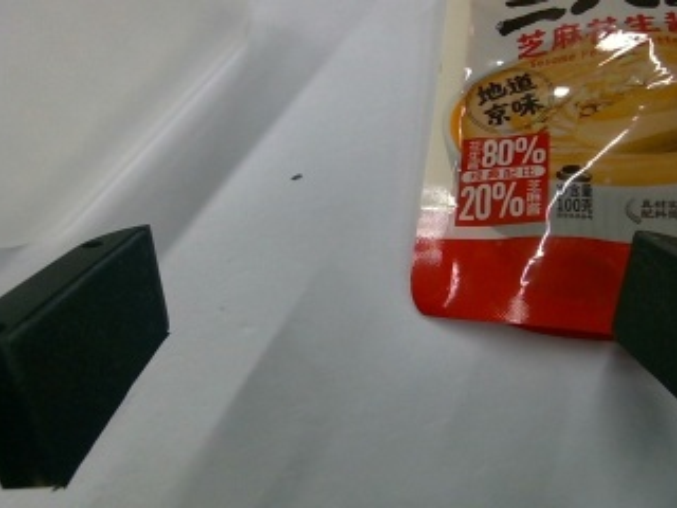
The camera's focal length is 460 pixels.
The distance from the camera to the spot at pixel <299, 454> comes out to 11.2 cm.
distance from the spot at pixel <299, 454> to the spot at pixel <572, 454> is roughly 6.3 cm
The picture puts the spot at pixel <436, 166> at a depth of 13.3 cm.
The scene depth at the spot at pixel <572, 454> is 10.0 cm.
A straight line from the spot at pixel <240, 94> to the spot at pixel <157, 458> would be 12.4 cm long.
Checking the spot at pixel <565, 352> against the spot at pixel <240, 94>, the farther from the camera turns out to be the spot at pixel <240, 94>.
